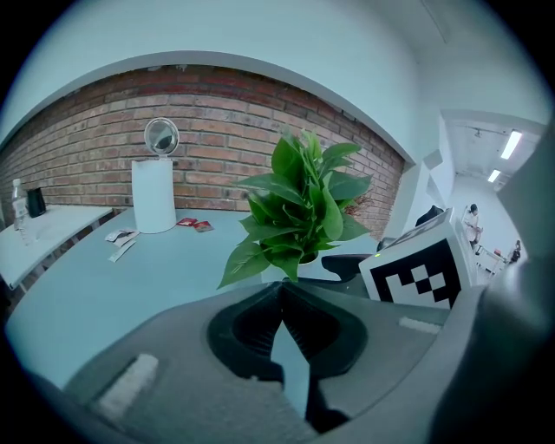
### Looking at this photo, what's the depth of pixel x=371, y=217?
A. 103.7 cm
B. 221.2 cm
A

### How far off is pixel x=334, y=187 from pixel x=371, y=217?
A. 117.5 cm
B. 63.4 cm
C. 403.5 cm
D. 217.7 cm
A

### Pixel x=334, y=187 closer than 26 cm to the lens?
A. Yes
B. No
A

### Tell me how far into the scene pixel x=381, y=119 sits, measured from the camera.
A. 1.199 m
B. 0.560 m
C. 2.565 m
B

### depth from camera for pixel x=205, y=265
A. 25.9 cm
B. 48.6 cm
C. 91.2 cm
A

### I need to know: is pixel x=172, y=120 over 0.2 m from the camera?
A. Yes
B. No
A

